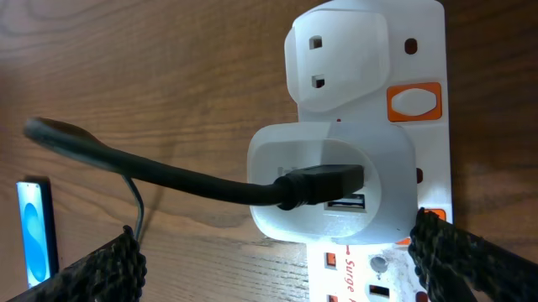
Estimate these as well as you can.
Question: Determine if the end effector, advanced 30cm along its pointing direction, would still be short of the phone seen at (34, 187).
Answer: Nope

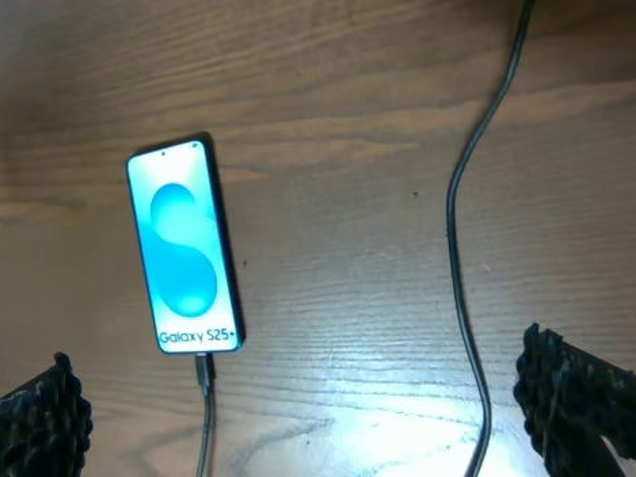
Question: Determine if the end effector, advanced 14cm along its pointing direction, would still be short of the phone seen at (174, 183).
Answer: Yep

